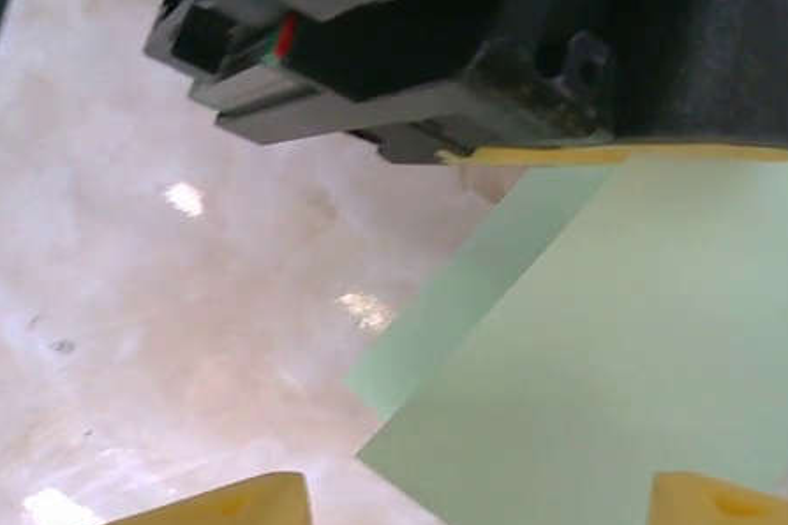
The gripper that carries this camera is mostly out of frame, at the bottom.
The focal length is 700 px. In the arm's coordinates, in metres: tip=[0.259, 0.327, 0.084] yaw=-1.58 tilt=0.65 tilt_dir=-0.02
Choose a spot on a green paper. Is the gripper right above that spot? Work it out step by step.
Green paper: pixel (427, 333)
Spot straight below the gripper: (474, 453)
Offset right in the image ≈ -0.012 m
Offset up in the image ≈ 0.028 m
Image right, in the arm's axes = (cos(yaw), sin(yaw)) = (cos(-1.58), sin(-1.58)) = (-0.009, -1.000)
Image up, in the arm's axes = (-sin(yaw), cos(yaw)) = (1.000, -0.009)
Move = offset right · image right + offset up · image up = -0.012 · (-0.009, -1.000) + 0.028 · (1.000, -0.009) = (0.028, 0.012) m
Goal = tip + move = (0.259, 0.327) + (0.028, 0.012) = (0.287, 0.339) m
Length of the move = √(0.028² + 0.012²) = 0.030 m
Lined up (within 0.02 m)? 0.030 ≥ 0.02, so no
